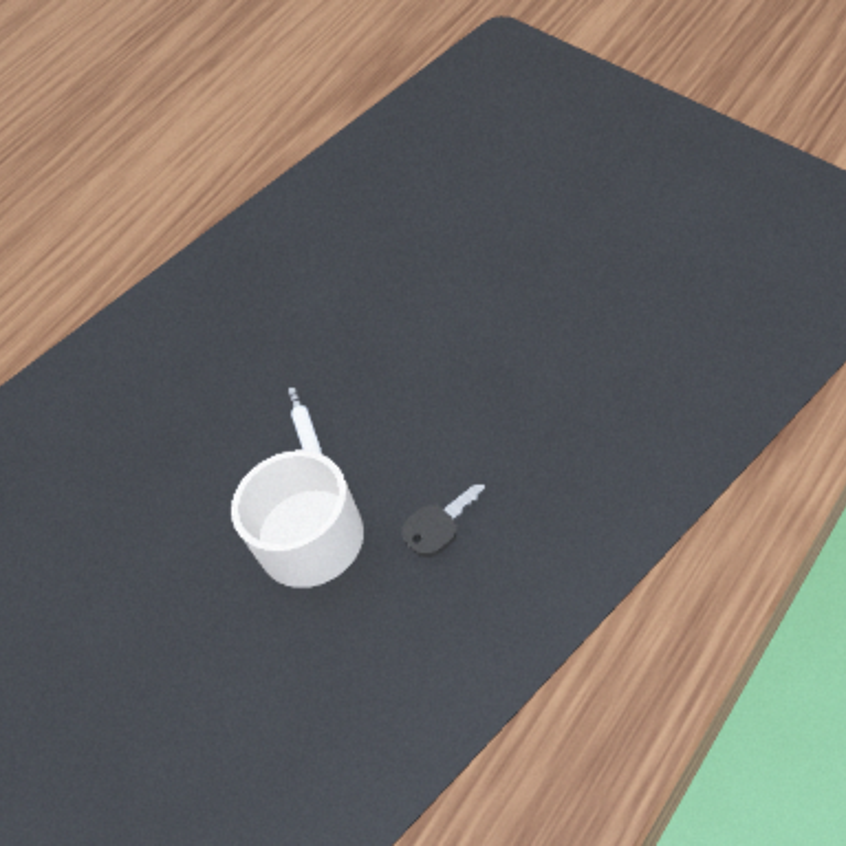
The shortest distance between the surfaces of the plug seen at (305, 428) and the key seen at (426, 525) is 4.9 centimeters.
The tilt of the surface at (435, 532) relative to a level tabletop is 1°.
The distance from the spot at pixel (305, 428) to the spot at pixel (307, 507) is 4.0 centimeters.
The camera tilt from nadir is 38°.
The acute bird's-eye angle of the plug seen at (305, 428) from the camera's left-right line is 72°.
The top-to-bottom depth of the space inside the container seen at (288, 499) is 2.5 centimeters.
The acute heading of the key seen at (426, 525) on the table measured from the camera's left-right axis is 38°.
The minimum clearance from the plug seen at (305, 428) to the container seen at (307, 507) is 1.2 centimeters.
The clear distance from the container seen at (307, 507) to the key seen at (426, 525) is 1.7 centimeters.
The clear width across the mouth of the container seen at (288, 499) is 4.0 centimeters.
